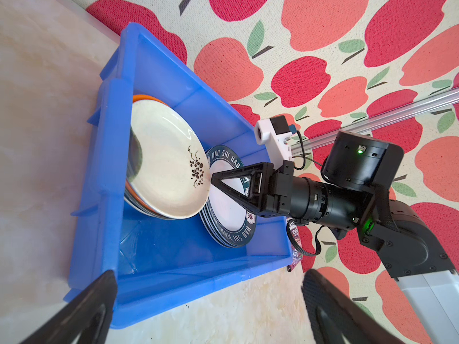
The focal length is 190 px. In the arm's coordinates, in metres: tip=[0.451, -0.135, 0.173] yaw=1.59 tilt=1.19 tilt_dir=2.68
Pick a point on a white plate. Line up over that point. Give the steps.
White plate: at (169, 182)
Spot straight below the gripper: (80, 281)
Gap right in the image ≈ 0.062 m
Gap up in the image ≈ 0.107 m
Image right, in the arm's axes = (cos(yaw), sin(yaw)) = (cos(1.59), sin(1.59)) = (-0.019, 1.000)
Image up, in the arm's axes = (-sin(yaw), cos(yaw)) = (-1.000, -0.019)
Move = gap right × image right + gap up × image up = 0.062 × (-0.019, 1.000) + 0.107 × (-1.000, -0.019) = (-0.108, 0.060) m
Goal = tip + move = (0.451, -0.135) + (-0.108, 0.060) = (0.343, -0.075) m
Length of the move = √((-0.108)² + 0.060²) = 0.124 m
Already lined up (within 0.02 m)? 0.124 ≥ 0.02, so no
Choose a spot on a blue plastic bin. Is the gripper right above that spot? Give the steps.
Blue plastic bin: at (169, 264)
Spot straight below the gripper: (80, 281)
Gap right in the image ≈ 0.103 m
Gap up in the image ≈ 0.018 m
Image right, in the arm's axes = (cos(yaw), sin(yaw)) = (cos(1.59), sin(1.59)) = (-0.019, 1.000)
Image up, in the arm's axes = (-sin(yaw), cos(yaw)) = (-1.000, -0.019)
Move = gap right × image right + gap up × image up = 0.103 × (-0.019, 1.000) + 0.018 × (-1.000, -0.019) = (-0.020, 0.103) m
Goal = tip + move = (0.451, -0.135) + (-0.020, 0.103) = (0.431, -0.032) m
Length of the move = √((-0.020)² + 0.103²) = 0.105 m
Lined up (within 0.02 m)? 0.105 ≥ 0.02, so no
